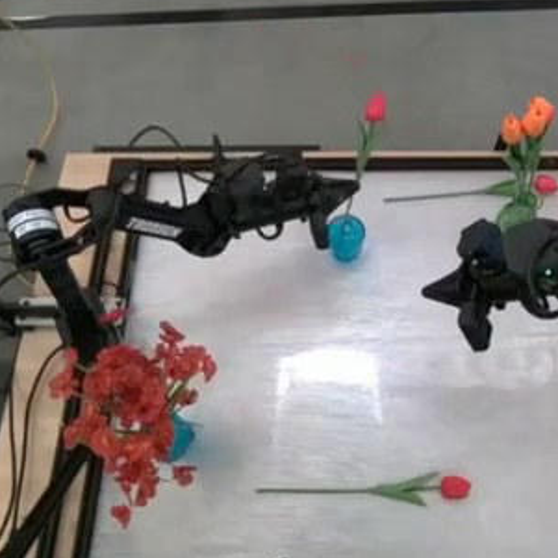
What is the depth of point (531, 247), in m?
0.61
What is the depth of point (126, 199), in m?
0.77
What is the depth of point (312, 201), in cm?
91.0
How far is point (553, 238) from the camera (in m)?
0.60
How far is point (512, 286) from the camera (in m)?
0.69
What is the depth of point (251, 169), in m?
0.84
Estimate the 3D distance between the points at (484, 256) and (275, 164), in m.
0.39
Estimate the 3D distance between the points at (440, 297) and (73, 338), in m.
0.57
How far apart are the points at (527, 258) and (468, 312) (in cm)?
9.8
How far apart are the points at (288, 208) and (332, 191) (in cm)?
7.6
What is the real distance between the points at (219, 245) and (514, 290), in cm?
44.3
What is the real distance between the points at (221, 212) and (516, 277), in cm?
43.9
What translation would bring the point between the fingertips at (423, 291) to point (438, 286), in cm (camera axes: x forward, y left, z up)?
-1.0, -1.8, 0.8
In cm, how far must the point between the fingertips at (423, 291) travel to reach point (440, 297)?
3.2
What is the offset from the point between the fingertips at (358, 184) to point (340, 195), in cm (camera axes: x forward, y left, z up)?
-1.4, 3.0, -1.9
